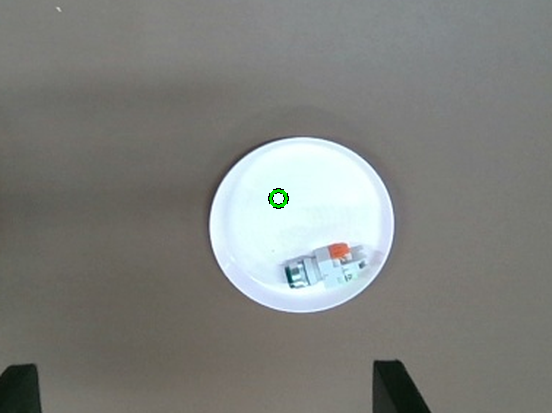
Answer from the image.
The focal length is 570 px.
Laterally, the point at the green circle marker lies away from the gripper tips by 4.9 cm to the right.
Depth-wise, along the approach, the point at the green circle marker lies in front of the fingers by 41.4 cm.
